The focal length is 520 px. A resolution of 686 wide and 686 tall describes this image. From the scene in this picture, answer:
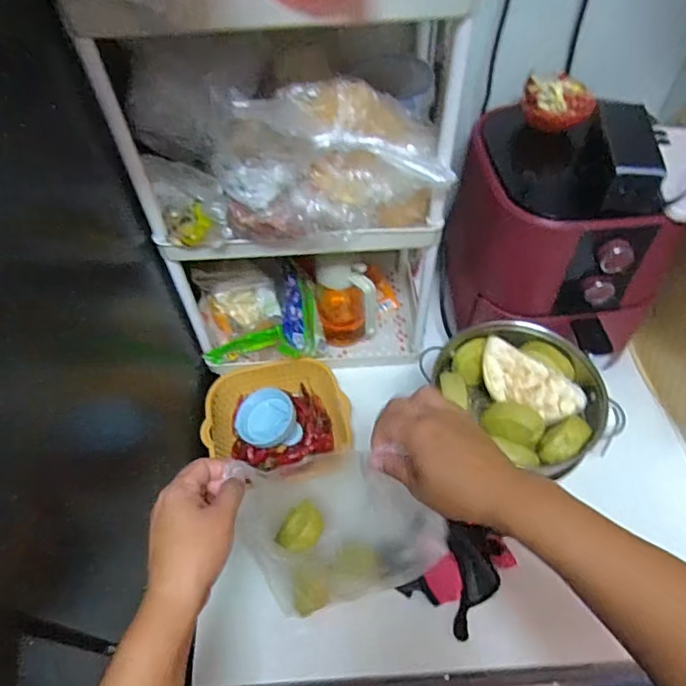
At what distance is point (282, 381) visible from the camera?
2.511 feet

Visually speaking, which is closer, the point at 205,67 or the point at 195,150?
the point at 205,67

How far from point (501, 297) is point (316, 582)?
0.40 m

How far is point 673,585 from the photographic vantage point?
30.5 centimetres

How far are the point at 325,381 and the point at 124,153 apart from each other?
0.38 meters

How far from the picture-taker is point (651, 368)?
2.436ft

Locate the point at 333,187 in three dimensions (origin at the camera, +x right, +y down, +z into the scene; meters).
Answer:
(-0.010, -0.163, 0.544)

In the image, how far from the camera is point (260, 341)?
0.70 metres

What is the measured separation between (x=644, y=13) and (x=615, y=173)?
0.26 metres

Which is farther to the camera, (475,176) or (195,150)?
(475,176)

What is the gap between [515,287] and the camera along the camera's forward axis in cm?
62.6

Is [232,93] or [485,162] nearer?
[232,93]

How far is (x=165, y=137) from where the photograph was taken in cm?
55.4

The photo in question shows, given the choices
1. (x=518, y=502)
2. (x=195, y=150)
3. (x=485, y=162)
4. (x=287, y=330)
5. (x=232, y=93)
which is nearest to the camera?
(x=518, y=502)

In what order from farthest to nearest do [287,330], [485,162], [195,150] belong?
[287,330] > [485,162] > [195,150]

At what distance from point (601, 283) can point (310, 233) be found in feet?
1.09

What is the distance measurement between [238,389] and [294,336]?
115 millimetres

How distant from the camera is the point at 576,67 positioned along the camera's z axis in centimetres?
65.5

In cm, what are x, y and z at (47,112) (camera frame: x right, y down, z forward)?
(-26.5, -20.6, 46.6)

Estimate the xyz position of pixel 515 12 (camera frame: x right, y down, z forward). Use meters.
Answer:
(0.196, -0.374, 0.588)

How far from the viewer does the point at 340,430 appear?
713 millimetres

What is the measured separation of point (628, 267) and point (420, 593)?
438 mm

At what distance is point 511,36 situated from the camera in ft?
1.99
